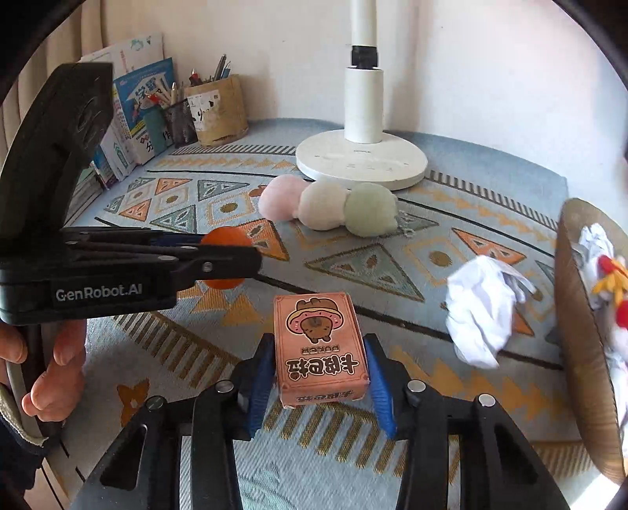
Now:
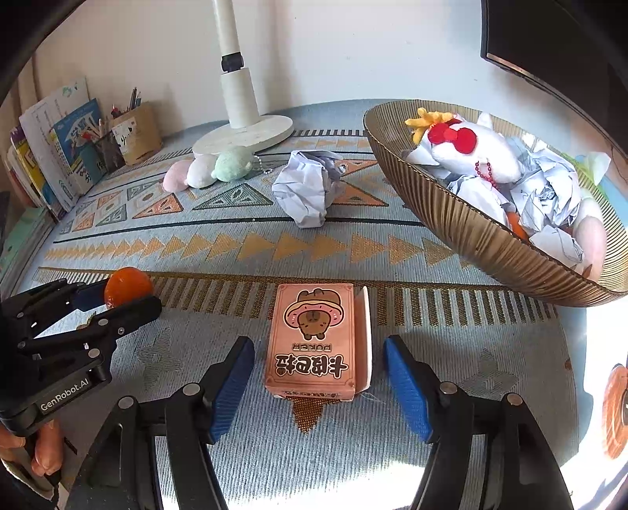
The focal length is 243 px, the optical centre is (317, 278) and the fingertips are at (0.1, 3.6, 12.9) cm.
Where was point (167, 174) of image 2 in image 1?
[266, 188]
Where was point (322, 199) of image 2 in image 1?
[504, 342]
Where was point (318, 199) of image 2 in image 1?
[498, 343]
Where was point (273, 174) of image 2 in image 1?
[418, 243]
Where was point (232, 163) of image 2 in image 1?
[371, 213]
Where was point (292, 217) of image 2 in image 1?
[455, 342]
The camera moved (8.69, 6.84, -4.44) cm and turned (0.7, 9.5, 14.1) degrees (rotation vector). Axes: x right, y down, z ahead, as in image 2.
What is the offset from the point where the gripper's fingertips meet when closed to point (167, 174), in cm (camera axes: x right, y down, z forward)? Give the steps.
Same point in image 1: (266, 188)
Lens distortion: too large to triangulate
Estimated depth ≈ 22.7 cm
Right of the camera ≈ -17.7 cm
Down from the camera ≈ -12.3 cm
From the fingertips = (right, down, depth) - fingertips = (-17.7, -12.3, 22.7) - (0.1, 3.6, 12.9) = (-17.8, -15.9, 9.8) cm
Would closing now pinch that exact spot? no
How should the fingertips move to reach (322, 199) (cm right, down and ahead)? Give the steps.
Same point in image 1: (504, 342)
Lens distortion: too large to triangulate
Estimated depth ≈ 16.2 cm
Right of the camera ≈ 0.4 cm
Down from the camera ≈ -5.5 cm
From the fingertips = (right, down, depth) - fingertips = (0.4, -5.5, 16.2) - (0.1, 3.6, 12.9) = (0.3, -9.1, 3.3) cm
Would closing now pinch that exact spot? no
